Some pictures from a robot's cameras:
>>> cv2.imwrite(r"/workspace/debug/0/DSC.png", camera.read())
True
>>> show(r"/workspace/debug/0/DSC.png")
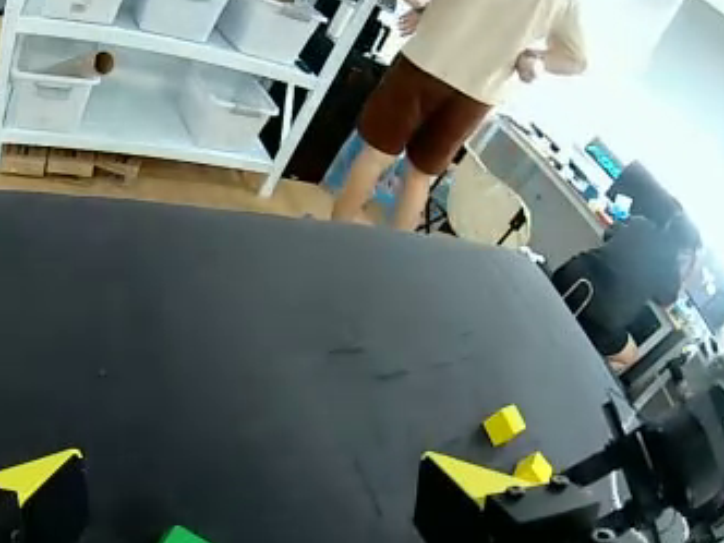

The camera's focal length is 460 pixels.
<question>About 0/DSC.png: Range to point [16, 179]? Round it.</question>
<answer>It's about 1.2 m away.</answer>
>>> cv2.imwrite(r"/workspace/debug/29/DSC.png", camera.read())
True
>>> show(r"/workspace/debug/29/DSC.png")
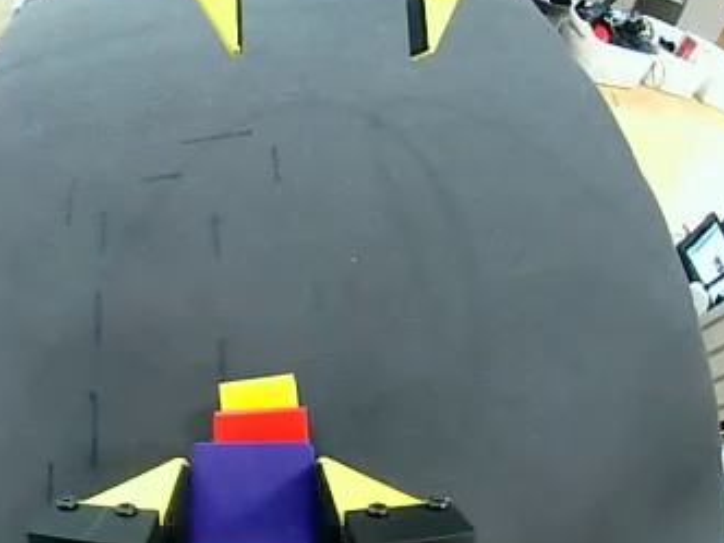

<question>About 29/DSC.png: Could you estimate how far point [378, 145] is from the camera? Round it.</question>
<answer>I'd estimate 0.3 m.</answer>
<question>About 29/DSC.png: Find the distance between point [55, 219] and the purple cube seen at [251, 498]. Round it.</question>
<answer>Looks like 0.3 m.</answer>
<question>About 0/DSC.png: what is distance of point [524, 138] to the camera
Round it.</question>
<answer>Approximately 2.8 m.</answer>
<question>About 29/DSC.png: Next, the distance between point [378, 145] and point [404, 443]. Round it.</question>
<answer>I get 0.2 m.</answer>
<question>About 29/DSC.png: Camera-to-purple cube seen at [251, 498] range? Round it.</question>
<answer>Depth: 0.1 m.</answer>
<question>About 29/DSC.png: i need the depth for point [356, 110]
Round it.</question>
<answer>About 0.4 m from the camera.</answer>
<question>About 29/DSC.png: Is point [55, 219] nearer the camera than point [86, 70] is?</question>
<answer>Yes.</answer>
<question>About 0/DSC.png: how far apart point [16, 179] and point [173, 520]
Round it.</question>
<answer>Roughly 1.5 m in a straight line.</answer>
